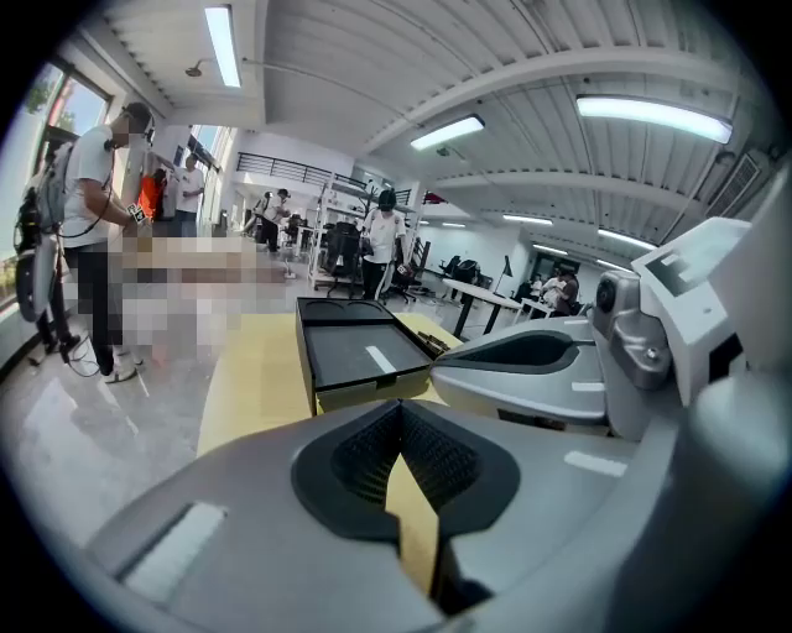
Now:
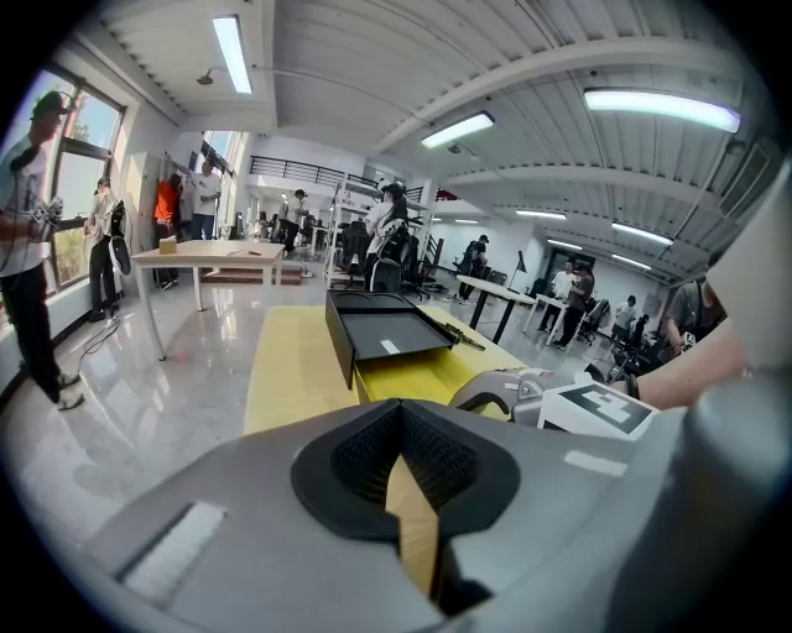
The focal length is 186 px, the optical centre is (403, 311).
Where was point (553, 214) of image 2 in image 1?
[540, 219]
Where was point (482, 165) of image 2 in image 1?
[470, 168]
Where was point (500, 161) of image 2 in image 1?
[488, 165]
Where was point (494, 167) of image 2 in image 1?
[482, 171]
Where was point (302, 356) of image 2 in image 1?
[280, 375]
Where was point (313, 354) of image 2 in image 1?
[293, 372]
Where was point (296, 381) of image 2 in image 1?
[273, 406]
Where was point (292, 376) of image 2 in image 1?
[269, 400]
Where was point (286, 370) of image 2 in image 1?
[262, 392]
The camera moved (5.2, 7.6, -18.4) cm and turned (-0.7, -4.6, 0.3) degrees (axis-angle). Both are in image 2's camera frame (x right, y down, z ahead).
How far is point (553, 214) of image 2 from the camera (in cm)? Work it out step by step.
Same point in image 1: (540, 219)
Lens distortion: too large to triangulate
Estimated depth ≈ 1122.4 cm
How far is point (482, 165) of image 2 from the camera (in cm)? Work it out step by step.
Same point in image 1: (470, 168)
Lens distortion: too large to triangulate
Estimated depth ≈ 936.3 cm
